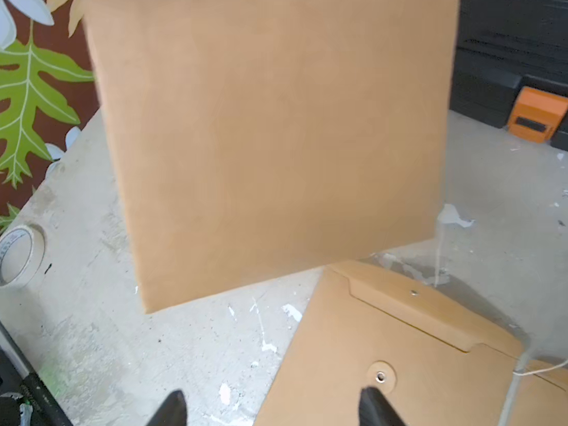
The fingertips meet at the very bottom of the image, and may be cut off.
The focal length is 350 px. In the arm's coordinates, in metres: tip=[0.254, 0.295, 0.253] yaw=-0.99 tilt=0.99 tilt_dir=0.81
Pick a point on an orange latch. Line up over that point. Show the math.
Orange latch: pixel (539, 107)
Going straight down, the gripper lands at: (363, 412)
Error right in the picture ≈ 0.179 m
Error up in the picture ≈ 0.218 m
Picture right, in the arm's axes = (cos(yaw), sin(yaw)) = (cos(-0.99), sin(-0.99)) = (0.549, -0.836)
Picture up, in the arm's axes = (-sin(yaw), cos(yaw)) = (0.836, 0.549)
Move = error right · picture right + error up · picture up = 0.179 · (0.549, -0.836) + 0.218 · (0.836, 0.549) = (0.281, -0.030) m
Goal = tip + move = (0.254, 0.295) + (0.281, -0.030) = (0.535, 0.265) m
Distance to move = √(0.281² + (-0.030)²) = 0.283 m
Lined up to begin with (within 0.02 m)? 0.283 ≥ 0.02, so no
